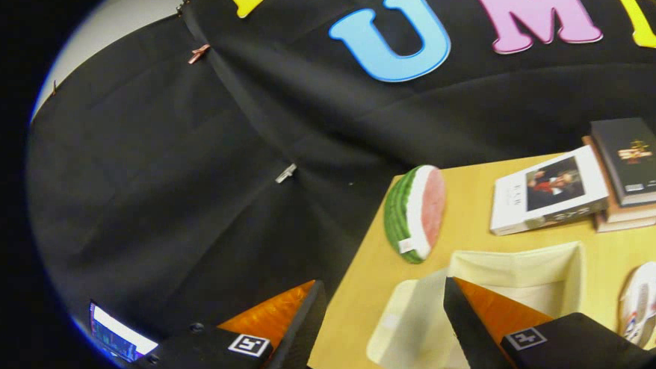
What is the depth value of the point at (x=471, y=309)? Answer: About 8.9 cm.
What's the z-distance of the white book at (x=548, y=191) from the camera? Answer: About 35.1 cm.
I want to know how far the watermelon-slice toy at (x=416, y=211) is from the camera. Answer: About 51.6 cm.
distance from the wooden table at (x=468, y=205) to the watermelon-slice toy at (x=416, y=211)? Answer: About 19.3 cm.
